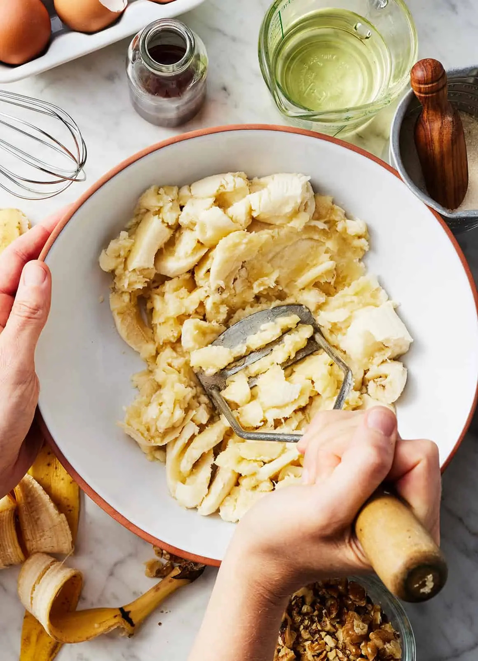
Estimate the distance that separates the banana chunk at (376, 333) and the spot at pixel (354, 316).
24 millimeters
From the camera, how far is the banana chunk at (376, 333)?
593 millimeters
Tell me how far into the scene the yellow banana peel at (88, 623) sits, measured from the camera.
634 millimeters
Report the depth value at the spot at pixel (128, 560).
651 millimeters
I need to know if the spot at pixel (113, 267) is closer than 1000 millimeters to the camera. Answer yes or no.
yes
